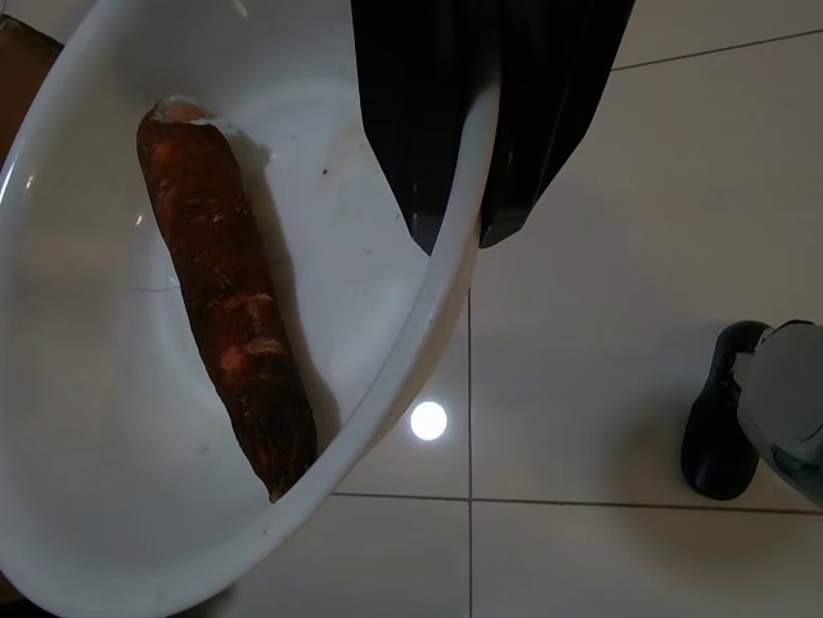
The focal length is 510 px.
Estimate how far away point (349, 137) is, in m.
0.136
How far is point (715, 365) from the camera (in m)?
0.537
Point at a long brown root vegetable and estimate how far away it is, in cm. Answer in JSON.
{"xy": [203, 215], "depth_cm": 13.2}
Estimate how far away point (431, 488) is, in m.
0.607
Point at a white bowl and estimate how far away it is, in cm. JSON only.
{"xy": [135, 511], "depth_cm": 12.8}
